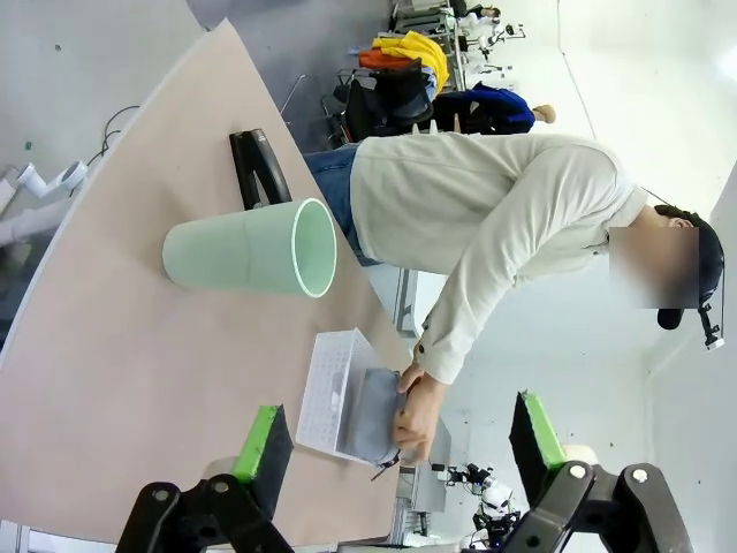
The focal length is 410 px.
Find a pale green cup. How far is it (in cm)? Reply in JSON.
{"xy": [278, 248], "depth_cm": 32.4}
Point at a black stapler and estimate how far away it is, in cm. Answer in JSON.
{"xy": [255, 158], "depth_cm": 48.1}
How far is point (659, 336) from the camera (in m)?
3.310
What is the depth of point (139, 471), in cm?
33.4
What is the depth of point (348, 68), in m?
3.291
